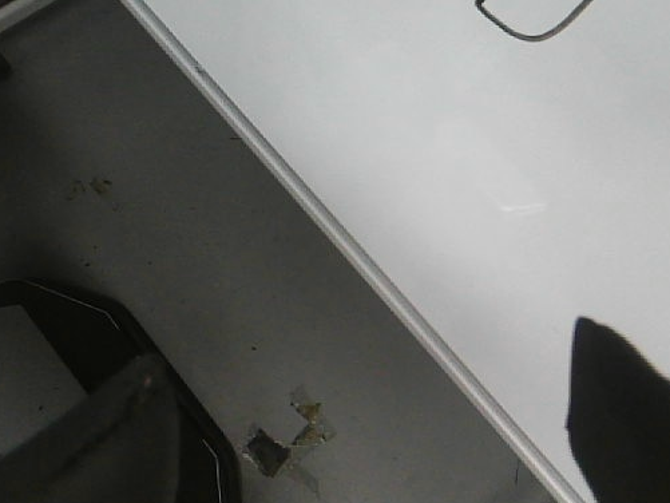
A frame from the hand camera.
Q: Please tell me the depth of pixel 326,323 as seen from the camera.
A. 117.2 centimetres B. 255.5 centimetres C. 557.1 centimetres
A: A. 117.2 centimetres
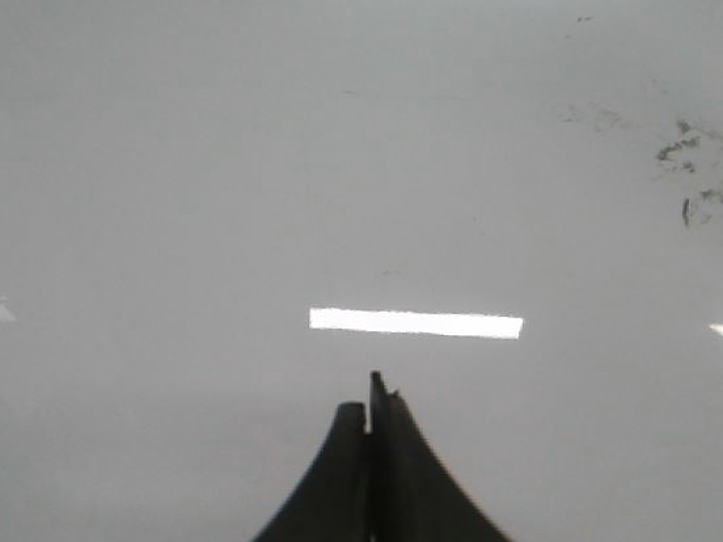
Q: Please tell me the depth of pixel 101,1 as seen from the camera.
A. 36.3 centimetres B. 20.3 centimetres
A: A. 36.3 centimetres
